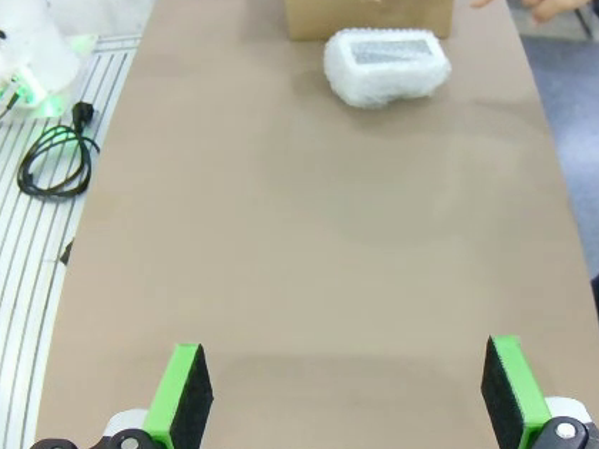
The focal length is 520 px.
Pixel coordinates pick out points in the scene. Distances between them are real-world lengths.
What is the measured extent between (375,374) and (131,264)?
0.294 metres

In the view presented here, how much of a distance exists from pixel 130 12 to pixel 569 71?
1.863 meters

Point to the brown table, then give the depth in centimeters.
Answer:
(311, 224), 57.8 centimeters

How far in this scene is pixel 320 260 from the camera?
55.5 cm

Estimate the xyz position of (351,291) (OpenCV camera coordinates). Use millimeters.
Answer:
(53, 69, 532)

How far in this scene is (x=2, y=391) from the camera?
2.094 feet

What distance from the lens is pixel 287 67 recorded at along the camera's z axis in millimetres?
712

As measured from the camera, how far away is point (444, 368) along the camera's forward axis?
481 millimetres

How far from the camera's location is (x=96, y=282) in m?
0.563

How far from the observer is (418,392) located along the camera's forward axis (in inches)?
18.55

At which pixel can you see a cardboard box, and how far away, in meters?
(305, 9), 0.693 meters

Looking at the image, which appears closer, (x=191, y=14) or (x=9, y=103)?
(x=191, y=14)

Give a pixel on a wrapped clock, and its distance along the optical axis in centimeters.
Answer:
(384,66), 61.0 centimeters

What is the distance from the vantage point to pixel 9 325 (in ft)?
2.266

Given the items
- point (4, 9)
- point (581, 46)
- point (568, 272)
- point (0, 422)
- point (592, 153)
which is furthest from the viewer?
point (581, 46)

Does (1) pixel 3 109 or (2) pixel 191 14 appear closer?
(2) pixel 191 14

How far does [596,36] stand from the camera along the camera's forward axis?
2.051 metres

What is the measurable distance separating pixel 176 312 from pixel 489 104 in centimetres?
47.3

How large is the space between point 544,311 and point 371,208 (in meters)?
0.222

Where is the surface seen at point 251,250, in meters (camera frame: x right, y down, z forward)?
(-0.052, 0.028, 0.568)
